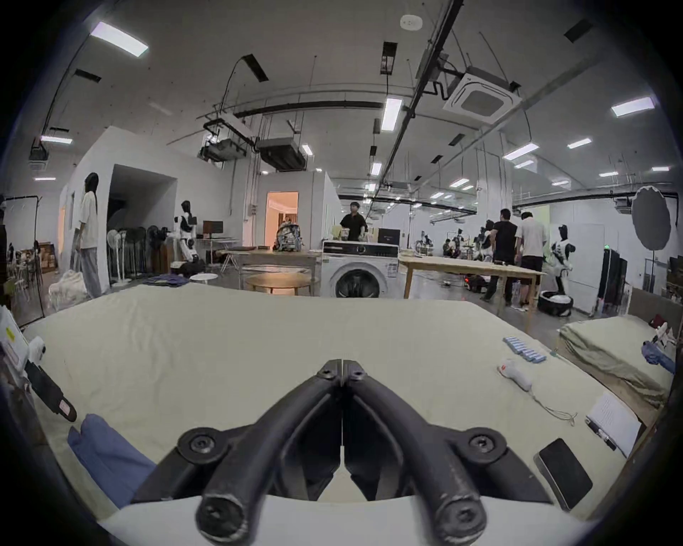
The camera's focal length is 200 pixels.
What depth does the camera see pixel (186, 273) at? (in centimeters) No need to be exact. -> Roughly 301 centimeters
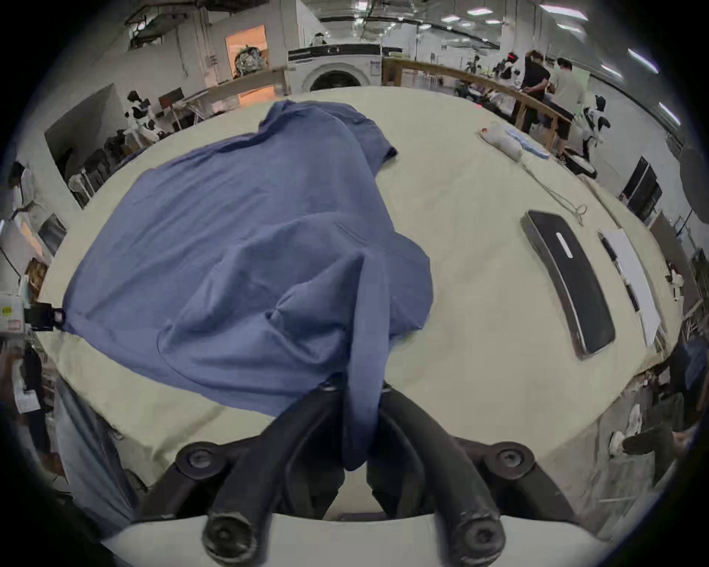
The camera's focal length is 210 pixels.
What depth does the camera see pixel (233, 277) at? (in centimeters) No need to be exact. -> Roughly 14 centimeters
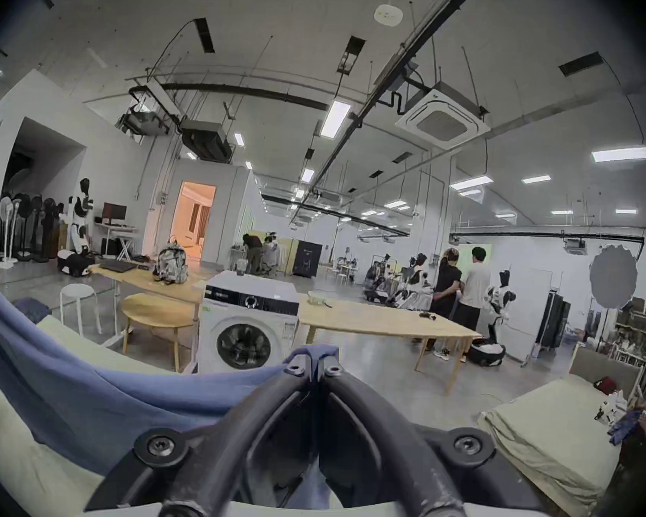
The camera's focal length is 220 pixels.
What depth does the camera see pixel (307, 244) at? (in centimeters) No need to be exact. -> Roughly 787 centimeters
